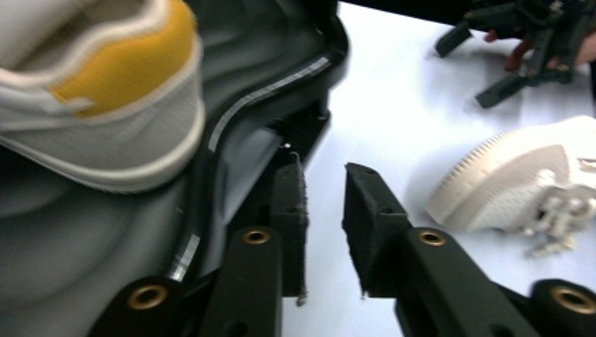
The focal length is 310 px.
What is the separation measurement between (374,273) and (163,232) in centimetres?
8.1

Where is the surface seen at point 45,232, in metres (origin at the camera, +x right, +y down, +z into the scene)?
(-0.091, 0.023, 0.109)

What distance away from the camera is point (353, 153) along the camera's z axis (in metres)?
0.28

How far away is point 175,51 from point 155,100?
1.6cm

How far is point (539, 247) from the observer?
22.4cm

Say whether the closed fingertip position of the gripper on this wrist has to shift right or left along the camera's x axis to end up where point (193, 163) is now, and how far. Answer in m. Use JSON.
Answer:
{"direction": "left", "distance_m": 0.054}

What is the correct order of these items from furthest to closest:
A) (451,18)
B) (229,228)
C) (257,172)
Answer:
(451,18), (257,172), (229,228)

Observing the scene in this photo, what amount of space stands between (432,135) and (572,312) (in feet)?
0.86

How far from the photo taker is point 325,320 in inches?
7.81

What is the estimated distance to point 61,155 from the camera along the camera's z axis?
0.09 metres

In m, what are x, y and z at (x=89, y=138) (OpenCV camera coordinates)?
(-0.061, -0.009, 0.089)

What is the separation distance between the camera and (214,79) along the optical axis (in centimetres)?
16.6

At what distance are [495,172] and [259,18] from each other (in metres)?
0.18

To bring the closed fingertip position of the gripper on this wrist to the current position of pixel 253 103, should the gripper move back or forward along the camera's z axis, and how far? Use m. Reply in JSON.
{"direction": "forward", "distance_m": 0.046}

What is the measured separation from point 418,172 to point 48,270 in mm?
253

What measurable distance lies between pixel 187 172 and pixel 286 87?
0.08 meters

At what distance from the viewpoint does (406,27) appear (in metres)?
0.41

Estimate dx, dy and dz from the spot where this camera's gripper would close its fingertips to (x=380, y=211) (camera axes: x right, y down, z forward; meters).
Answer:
(0.011, 0.003, -0.035)

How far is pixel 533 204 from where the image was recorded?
0.19 metres

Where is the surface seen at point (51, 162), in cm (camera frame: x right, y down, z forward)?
(-7.9, -0.2, 9.6)

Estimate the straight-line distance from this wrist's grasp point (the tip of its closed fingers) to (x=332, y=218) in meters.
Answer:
0.13

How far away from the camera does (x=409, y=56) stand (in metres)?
0.37

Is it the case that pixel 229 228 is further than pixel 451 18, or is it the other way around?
pixel 451 18

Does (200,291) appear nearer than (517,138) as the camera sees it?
Yes

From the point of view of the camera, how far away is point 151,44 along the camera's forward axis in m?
0.08

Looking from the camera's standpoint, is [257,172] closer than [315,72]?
No

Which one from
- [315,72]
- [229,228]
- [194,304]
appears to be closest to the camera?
[194,304]
